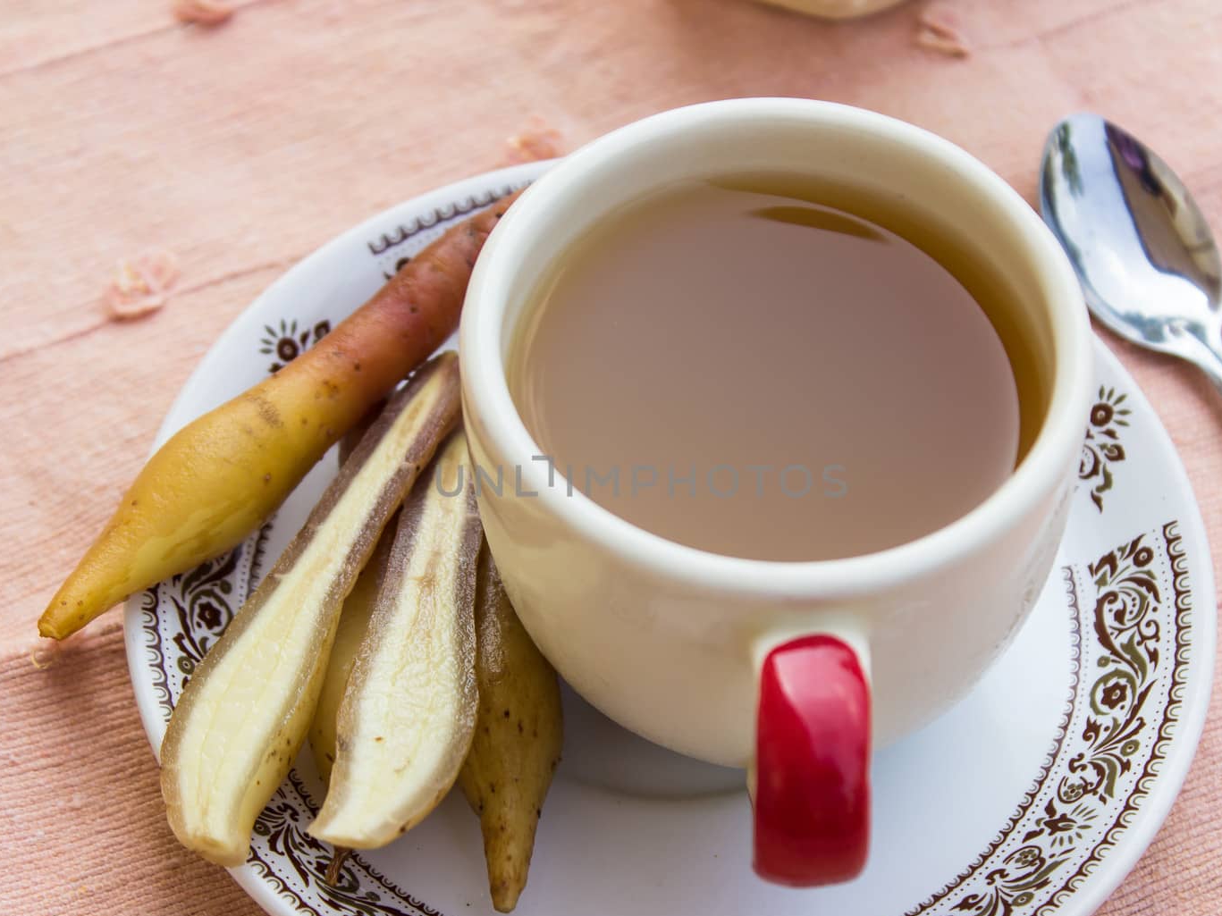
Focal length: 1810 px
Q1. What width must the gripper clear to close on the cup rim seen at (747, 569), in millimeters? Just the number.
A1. 78

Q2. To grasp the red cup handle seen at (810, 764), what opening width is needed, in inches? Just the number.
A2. 0.5

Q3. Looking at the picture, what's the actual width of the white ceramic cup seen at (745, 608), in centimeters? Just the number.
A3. 7.4

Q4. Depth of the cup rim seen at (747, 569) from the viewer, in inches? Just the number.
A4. 8.3

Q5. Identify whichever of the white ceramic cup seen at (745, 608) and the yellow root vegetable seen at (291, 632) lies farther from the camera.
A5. yellow root vegetable

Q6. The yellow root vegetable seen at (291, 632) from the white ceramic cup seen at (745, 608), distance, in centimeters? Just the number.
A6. 7.6

